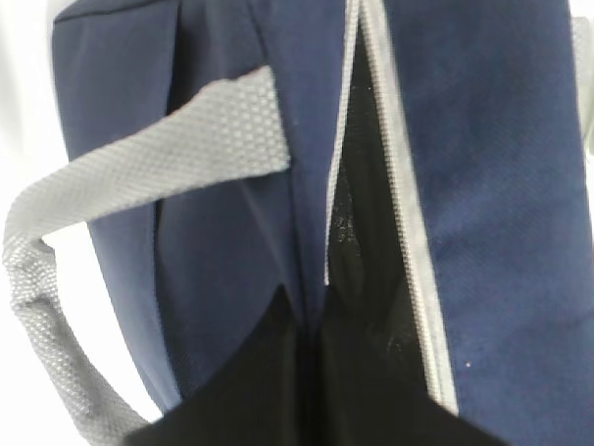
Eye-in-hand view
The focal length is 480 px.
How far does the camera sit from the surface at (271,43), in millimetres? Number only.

93

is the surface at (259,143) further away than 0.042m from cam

Yep

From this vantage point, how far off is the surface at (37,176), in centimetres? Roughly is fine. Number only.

27

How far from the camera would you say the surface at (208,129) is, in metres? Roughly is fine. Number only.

0.10

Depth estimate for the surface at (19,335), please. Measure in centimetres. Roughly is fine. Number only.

28

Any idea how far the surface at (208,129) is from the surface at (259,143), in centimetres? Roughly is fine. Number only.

1

